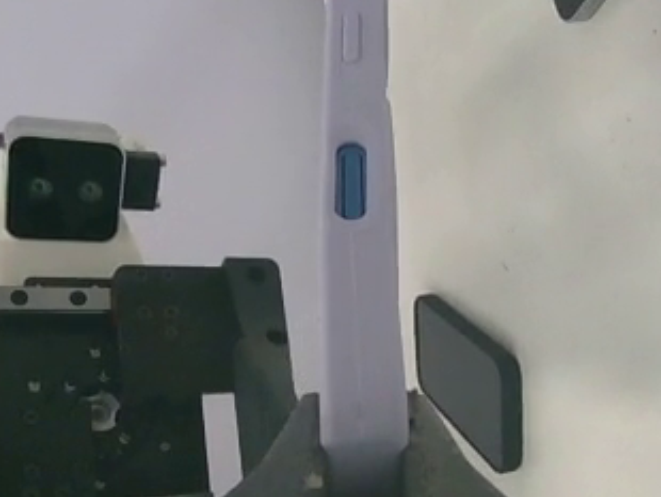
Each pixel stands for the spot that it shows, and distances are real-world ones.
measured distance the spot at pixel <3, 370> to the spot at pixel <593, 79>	25.4cm
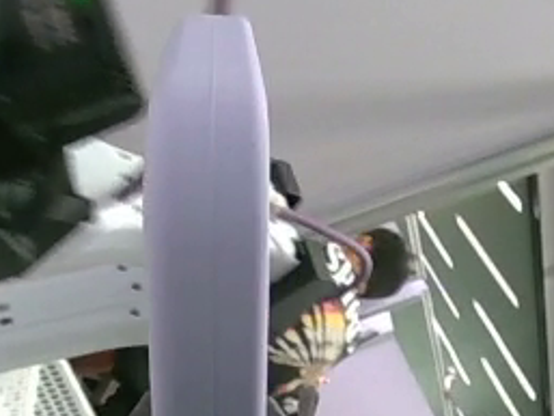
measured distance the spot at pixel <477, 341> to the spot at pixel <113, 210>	426.9cm
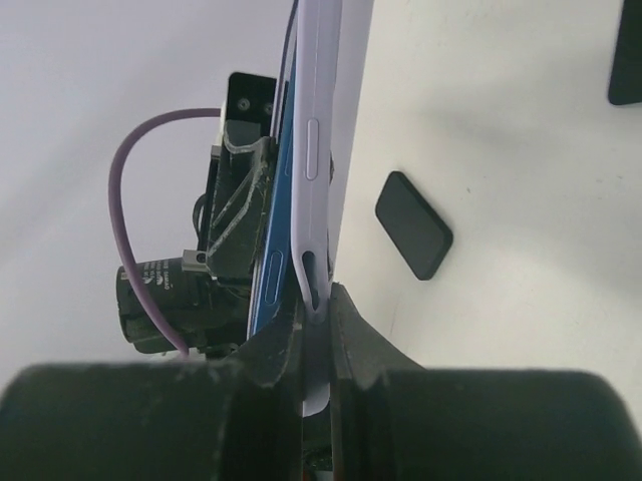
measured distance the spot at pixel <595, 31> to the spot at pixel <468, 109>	13.1cm
